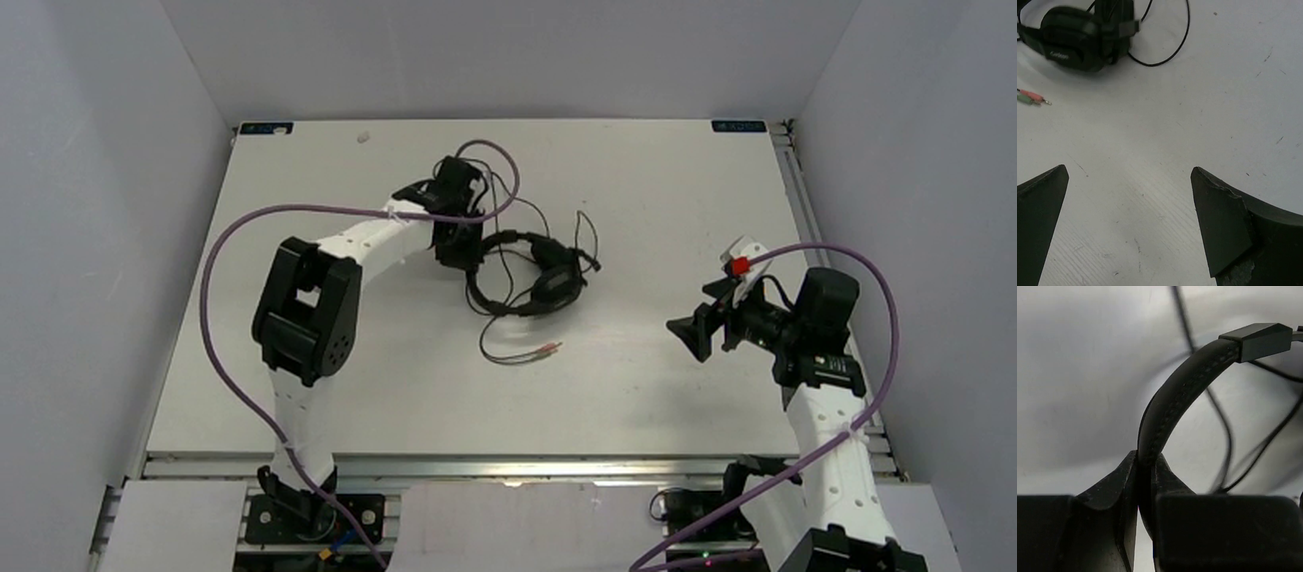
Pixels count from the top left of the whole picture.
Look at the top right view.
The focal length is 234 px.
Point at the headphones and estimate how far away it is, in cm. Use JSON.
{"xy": [1079, 42], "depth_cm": 26.7}
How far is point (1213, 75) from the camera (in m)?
0.339
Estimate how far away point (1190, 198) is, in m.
0.281
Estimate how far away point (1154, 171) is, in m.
0.291
